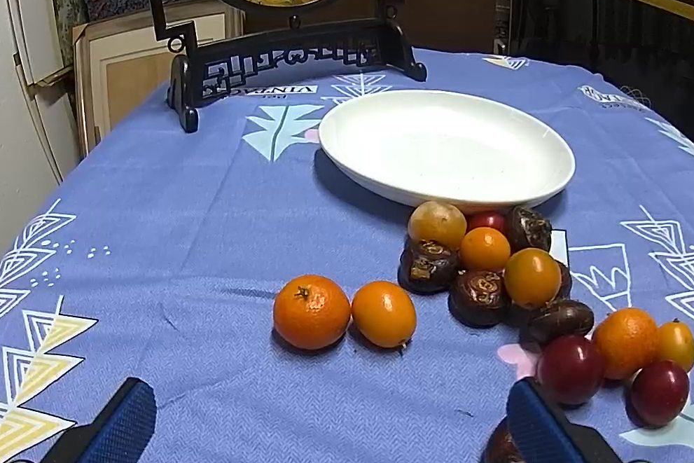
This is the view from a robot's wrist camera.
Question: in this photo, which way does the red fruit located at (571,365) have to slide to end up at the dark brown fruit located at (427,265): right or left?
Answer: left

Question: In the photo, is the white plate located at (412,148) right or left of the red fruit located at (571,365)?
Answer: left

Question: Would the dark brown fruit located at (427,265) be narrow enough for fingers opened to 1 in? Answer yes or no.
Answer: no

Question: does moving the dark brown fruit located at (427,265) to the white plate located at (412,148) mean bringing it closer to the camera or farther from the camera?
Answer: farther

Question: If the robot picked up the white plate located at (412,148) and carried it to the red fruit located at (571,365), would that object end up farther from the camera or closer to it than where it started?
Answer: closer

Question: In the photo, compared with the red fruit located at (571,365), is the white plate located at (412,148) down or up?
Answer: up

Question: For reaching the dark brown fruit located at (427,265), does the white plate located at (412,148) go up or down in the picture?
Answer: down

